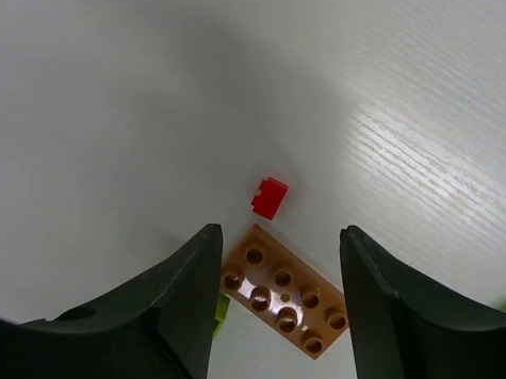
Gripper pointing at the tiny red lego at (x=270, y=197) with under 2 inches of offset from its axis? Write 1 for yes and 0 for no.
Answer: 1
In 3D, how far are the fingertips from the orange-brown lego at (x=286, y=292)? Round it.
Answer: 2 inches
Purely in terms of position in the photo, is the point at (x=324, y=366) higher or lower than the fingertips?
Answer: lower
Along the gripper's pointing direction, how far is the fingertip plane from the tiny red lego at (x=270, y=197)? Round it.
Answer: 1 inch
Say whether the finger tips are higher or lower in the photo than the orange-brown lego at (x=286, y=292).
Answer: higher
